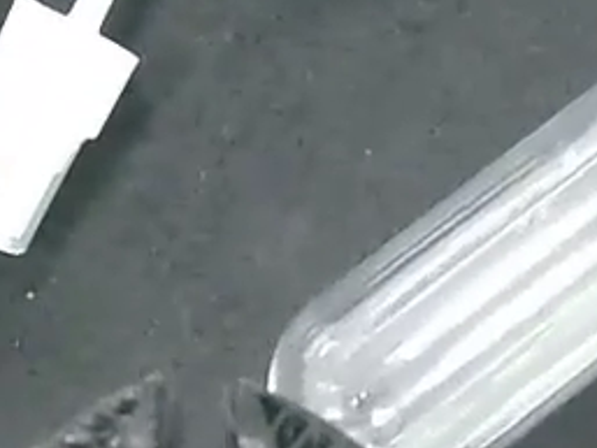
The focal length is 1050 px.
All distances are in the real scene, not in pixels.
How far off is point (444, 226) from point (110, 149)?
0.204 ft

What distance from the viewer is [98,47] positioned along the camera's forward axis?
0.179m

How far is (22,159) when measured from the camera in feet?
0.580

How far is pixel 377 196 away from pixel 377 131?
0.012m

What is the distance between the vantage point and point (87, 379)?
0.193 metres

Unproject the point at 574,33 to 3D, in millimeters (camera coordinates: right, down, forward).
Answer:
(53, -37, 208)

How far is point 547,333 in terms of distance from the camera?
17.8 centimetres

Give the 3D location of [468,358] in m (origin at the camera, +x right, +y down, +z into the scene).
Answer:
(0.028, 0.023, 0.177)

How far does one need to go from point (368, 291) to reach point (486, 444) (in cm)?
3.3

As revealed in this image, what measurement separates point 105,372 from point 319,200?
51 millimetres

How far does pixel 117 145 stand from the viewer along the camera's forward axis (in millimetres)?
193

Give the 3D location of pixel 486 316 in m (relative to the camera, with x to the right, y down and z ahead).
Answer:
(0.032, 0.016, 0.178)

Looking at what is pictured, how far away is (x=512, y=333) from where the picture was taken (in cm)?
17.7

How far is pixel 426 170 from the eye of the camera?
7.99 inches

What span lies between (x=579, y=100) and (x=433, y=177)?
3.0cm

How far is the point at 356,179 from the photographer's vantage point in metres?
0.201

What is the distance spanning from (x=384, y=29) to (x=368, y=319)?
0.058 meters

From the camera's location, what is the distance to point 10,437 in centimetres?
19.0
